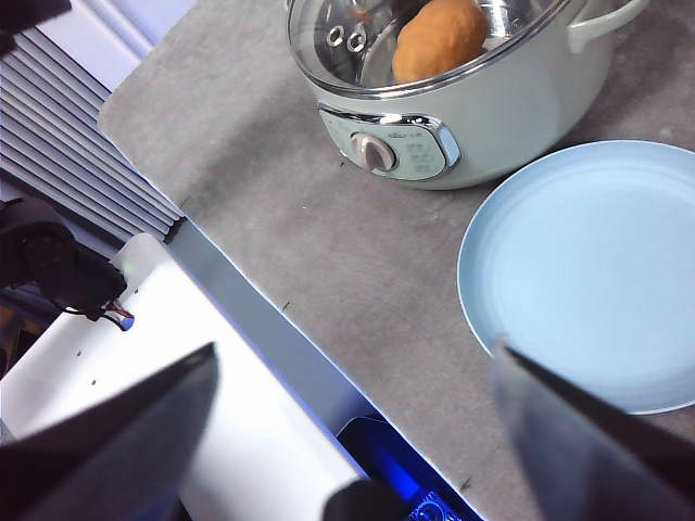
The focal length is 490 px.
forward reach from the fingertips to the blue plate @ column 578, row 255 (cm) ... 22.2
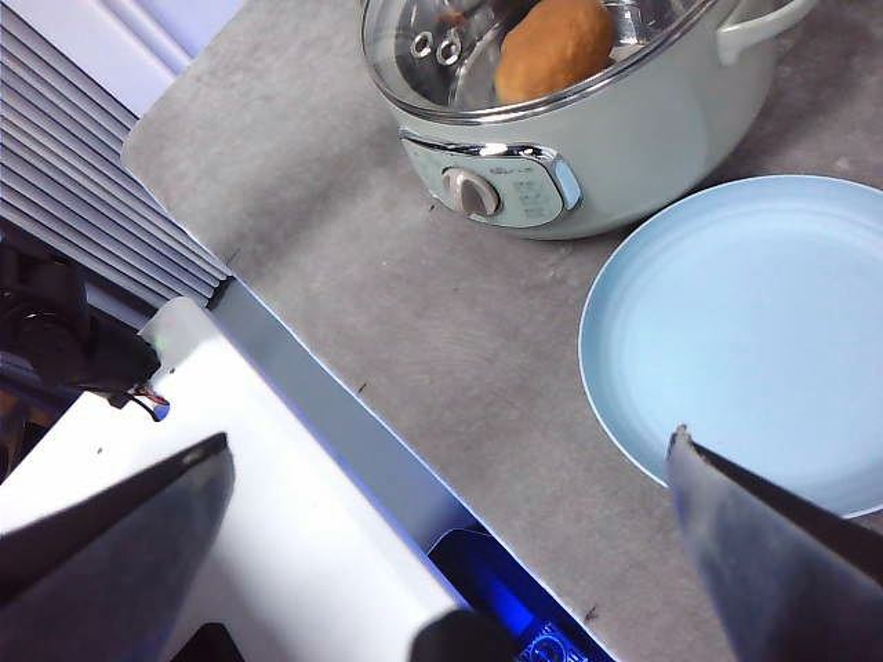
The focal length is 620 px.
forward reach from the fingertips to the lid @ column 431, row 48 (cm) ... 35.8
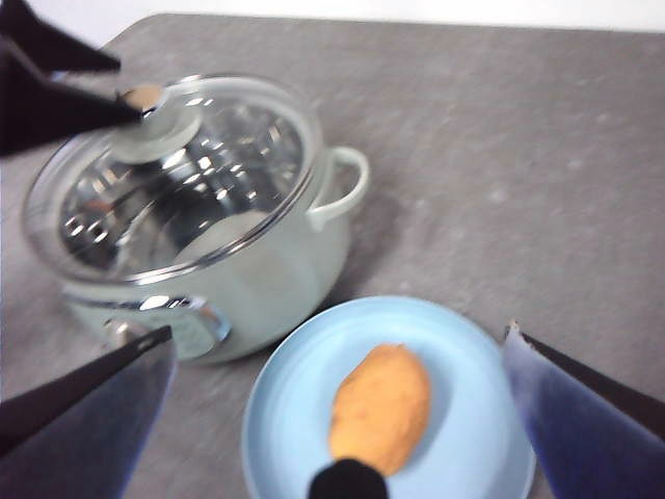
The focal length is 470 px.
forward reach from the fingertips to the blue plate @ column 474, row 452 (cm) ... 13.5
